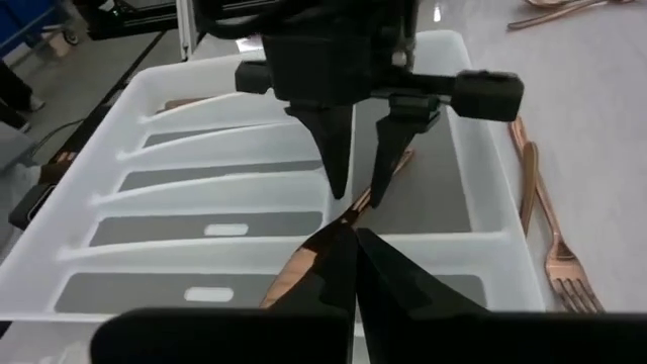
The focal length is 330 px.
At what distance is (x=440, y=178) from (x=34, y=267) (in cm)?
35.8

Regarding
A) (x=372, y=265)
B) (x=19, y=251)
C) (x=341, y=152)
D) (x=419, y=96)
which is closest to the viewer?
(x=372, y=265)

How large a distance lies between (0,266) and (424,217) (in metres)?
0.341

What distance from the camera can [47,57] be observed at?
2.971 meters

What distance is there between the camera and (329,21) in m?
0.144

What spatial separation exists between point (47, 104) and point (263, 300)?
306.2 cm

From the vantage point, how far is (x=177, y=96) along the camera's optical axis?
428 millimetres

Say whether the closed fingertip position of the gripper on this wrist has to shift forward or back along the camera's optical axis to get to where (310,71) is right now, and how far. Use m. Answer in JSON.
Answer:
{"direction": "forward", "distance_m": 0.043}

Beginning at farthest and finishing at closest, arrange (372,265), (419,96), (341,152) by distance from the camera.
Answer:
(341,152) → (419,96) → (372,265)

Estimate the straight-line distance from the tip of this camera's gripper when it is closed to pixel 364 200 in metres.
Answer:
0.178

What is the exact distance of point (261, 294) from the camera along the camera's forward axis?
0.837 feet

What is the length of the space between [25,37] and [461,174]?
3.796 metres

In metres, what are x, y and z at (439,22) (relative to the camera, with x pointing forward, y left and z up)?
(0.442, -0.156, 0.219)

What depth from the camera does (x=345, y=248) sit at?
0.289 feet

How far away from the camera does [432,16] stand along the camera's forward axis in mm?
454

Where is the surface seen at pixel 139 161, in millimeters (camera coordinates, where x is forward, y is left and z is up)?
(365, 208, 26)

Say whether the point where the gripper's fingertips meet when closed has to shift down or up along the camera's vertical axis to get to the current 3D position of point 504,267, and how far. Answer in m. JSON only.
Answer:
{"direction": "down", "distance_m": 0.034}

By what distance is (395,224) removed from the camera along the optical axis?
0.269 metres

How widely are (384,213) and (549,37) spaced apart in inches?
11.84

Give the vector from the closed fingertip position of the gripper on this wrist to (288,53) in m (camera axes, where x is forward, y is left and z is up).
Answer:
(0.042, 0.027, 0.079)

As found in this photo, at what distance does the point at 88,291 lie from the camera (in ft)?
0.942

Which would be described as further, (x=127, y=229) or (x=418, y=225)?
(x=127, y=229)

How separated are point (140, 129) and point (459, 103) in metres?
0.373

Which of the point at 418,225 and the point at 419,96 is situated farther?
the point at 418,225

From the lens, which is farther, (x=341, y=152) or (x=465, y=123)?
(x=465, y=123)

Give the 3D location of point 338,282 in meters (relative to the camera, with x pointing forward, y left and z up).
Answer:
(0.068, -0.003, -0.020)

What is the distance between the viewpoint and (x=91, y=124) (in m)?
2.124
